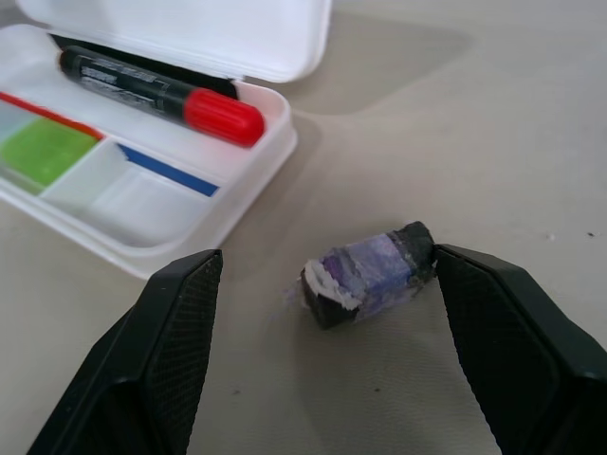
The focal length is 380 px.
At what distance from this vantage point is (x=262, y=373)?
0.094m

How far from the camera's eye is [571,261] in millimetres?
99

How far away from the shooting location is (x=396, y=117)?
0.462 ft

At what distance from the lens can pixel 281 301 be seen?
106 mm

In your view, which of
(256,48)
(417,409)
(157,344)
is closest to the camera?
(157,344)

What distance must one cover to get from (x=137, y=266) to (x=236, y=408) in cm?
4.9

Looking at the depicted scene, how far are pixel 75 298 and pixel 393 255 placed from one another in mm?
92

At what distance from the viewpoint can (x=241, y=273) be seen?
0.112 meters

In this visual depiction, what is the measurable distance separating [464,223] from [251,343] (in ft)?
0.231

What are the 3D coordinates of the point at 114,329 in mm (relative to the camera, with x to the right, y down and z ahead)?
(-32, 17, 64)

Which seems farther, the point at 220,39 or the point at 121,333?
the point at 220,39

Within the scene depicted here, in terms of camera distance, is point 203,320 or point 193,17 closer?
point 203,320

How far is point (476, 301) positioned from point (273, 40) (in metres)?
0.110

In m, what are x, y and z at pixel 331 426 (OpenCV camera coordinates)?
(0.007, 0.045, 0.086)

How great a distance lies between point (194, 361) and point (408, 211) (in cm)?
7.5

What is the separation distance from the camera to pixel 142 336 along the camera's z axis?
0.061 m

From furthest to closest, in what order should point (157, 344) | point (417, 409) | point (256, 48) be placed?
1. point (256, 48)
2. point (417, 409)
3. point (157, 344)

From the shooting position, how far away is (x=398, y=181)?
0.124 meters

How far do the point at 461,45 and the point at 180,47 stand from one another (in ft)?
0.381

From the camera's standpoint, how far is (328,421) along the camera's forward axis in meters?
0.087

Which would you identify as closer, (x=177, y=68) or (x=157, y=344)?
(x=157, y=344)

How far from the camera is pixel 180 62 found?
150 millimetres

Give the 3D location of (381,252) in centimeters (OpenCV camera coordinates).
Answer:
(2.0, 0.6, 9.4)
